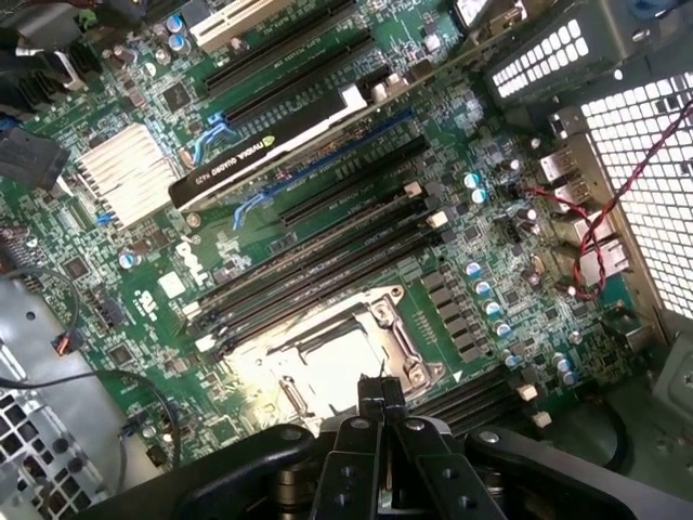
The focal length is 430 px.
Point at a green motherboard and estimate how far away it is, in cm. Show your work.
Location: (434, 264)
Opposite edges: (26, 260), (521, 194)
Size in pixels = √((521 − 26)² + (260 − 194)²) = 499 px
Actual size ≈ 28.8 cm
Distance = focal length × actual size / size in pixels = 430 × 28.8 / 499 = 24.8 cm
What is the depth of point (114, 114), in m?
0.24
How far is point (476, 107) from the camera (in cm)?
23.2
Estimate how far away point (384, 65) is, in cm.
22.0
